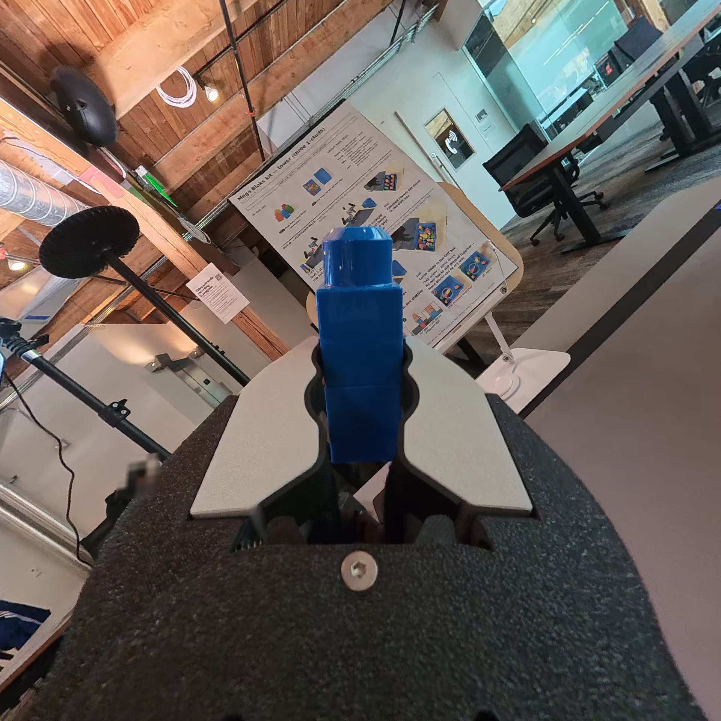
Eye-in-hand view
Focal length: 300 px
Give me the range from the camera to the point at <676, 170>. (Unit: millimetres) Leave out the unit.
2284
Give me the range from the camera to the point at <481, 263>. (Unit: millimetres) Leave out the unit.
514
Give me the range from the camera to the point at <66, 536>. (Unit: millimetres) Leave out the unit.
4211
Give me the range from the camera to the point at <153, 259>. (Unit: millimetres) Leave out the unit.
4233
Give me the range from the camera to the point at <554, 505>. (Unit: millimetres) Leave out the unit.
63
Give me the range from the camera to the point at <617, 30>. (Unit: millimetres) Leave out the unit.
3866
